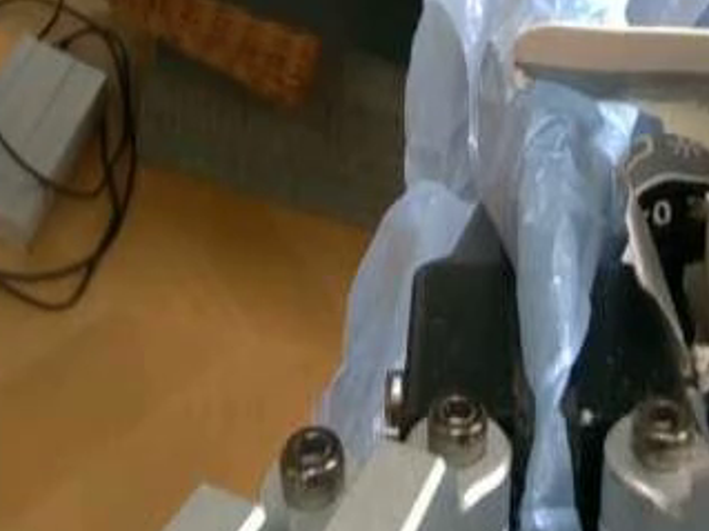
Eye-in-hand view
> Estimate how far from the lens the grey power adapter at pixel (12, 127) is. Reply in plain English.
I'd estimate 105.1 centimetres.
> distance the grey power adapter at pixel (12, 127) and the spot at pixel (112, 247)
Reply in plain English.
They're about 17.6 centimetres apart.
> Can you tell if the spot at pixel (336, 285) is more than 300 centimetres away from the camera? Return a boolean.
False
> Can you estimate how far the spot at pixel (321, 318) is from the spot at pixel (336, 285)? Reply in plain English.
About 5.8 centimetres.
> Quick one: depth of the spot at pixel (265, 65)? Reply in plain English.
109.8 centimetres, roughly.
